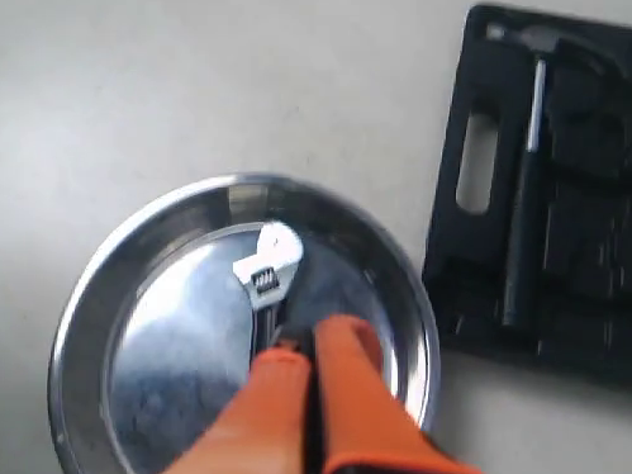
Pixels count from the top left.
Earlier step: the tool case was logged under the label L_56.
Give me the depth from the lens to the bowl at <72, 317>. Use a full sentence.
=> The camera sees the bowl at <72, 317> at a depth of 399 mm.
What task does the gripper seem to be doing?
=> Picking up or placing a wrench
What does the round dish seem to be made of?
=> Shiny metal
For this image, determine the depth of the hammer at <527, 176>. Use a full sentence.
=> In camera coordinates, the hammer at <527, 176> has a depth of 448 mm.
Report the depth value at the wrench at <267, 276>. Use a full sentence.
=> The z-distance from the camera to the wrench at <267, 276> is 426 mm.
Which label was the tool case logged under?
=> L_56
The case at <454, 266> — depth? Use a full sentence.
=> The estimated depth of the case at <454, 266> from the camera is 423 mm.
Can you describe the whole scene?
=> An orange gripper reaches over a round, shiny dish with an adjustable wrench in it. To the right, a black tool case holds a hammer with a dark handle. Both the dish and the case rest on a pale, plain surface.
